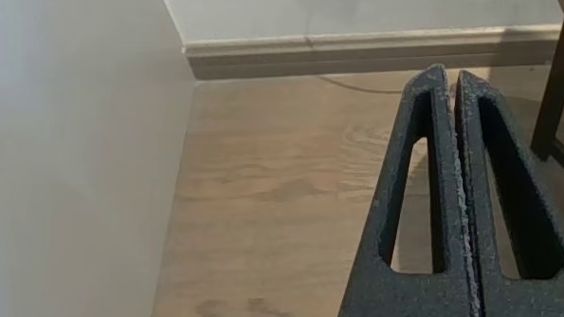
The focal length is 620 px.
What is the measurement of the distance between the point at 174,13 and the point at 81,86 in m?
0.280

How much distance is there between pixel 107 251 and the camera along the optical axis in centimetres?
72.4

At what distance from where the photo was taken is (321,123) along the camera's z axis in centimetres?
93.8

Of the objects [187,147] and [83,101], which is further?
[187,147]

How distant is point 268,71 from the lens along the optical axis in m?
0.993

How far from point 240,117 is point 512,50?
43.3 centimetres

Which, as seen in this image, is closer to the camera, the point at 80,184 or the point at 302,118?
the point at 80,184

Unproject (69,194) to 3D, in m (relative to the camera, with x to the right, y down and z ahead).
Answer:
(-0.199, 0.032, 0.648)

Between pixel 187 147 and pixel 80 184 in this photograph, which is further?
pixel 187 147

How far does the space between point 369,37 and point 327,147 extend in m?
0.179

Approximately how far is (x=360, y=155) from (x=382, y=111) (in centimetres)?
8.3

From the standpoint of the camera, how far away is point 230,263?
841mm

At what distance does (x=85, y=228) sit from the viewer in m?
0.680

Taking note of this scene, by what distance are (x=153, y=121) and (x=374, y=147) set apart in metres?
0.306

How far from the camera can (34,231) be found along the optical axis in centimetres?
59.2

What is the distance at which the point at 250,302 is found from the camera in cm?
80.5

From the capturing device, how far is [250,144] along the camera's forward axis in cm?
94.1

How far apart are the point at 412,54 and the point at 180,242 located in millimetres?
433

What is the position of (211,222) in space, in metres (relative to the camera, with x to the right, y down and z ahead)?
(-0.090, 0.085, 0.881)

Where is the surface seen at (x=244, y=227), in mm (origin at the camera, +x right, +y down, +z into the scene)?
(-46, 91, 867)

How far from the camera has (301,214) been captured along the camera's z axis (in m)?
0.861
